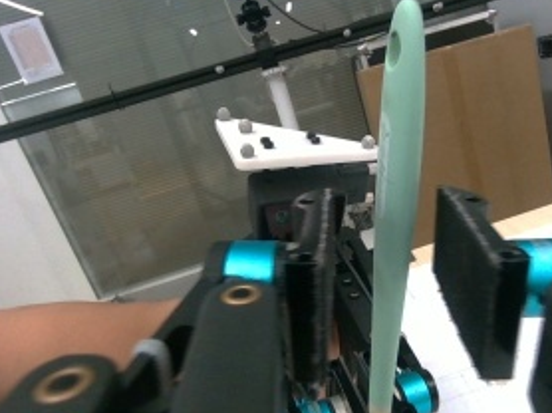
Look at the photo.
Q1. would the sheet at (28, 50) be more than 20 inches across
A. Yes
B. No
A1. B. No

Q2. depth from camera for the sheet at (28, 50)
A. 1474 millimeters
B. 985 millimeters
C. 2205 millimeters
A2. C. 2205 millimeters

